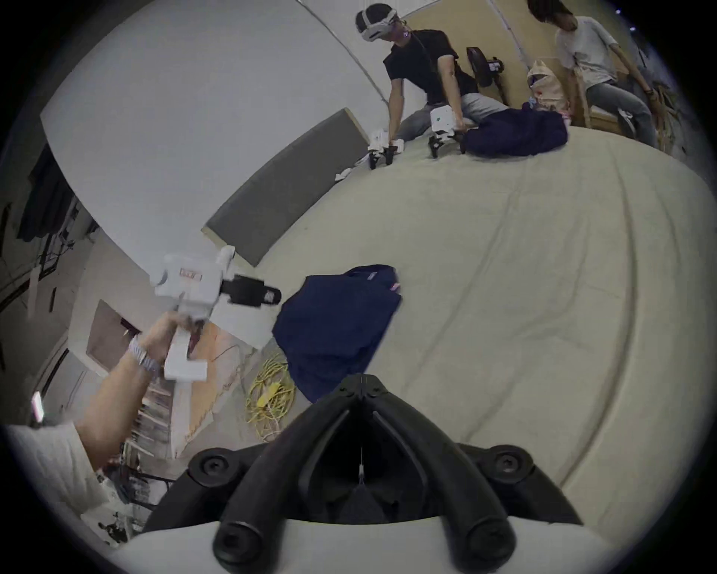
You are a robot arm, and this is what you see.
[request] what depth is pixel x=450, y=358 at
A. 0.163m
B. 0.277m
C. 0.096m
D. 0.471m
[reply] B. 0.277m
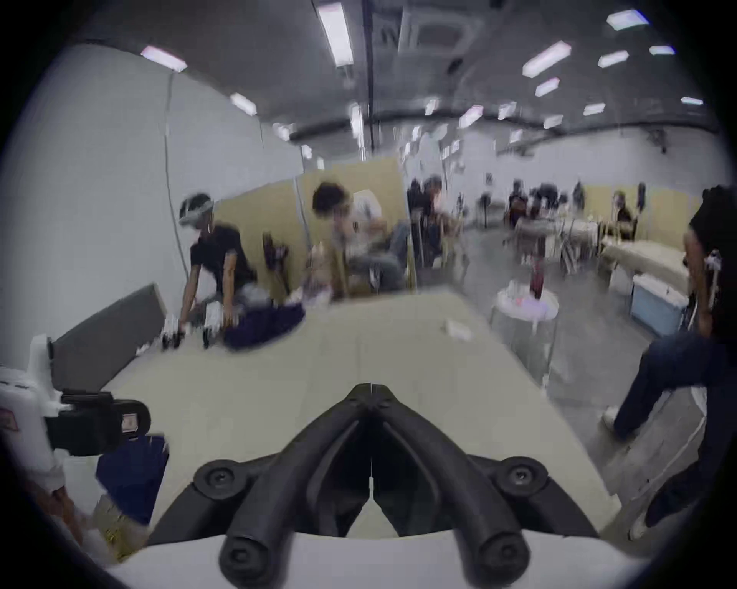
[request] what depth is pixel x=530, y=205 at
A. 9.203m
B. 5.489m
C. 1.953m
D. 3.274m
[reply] D. 3.274m
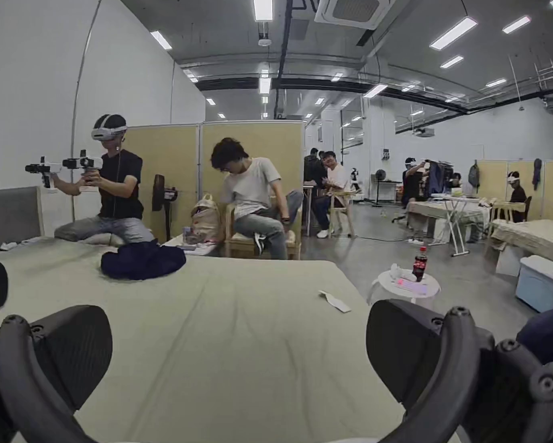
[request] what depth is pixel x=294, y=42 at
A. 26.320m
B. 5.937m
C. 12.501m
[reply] B. 5.937m
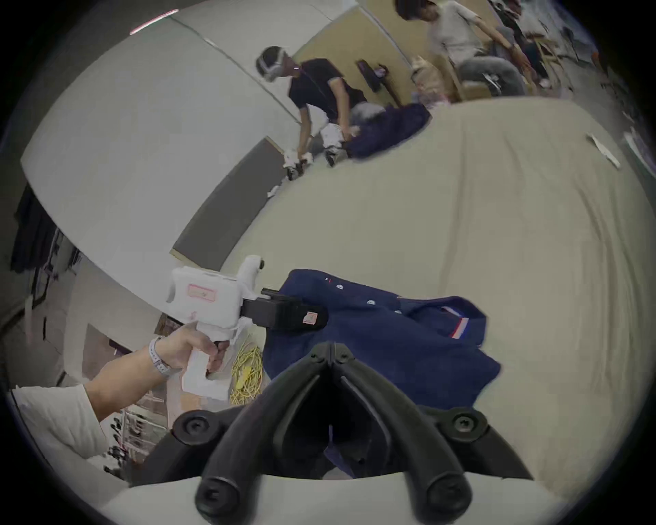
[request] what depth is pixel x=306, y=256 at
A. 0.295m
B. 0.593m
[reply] B. 0.593m
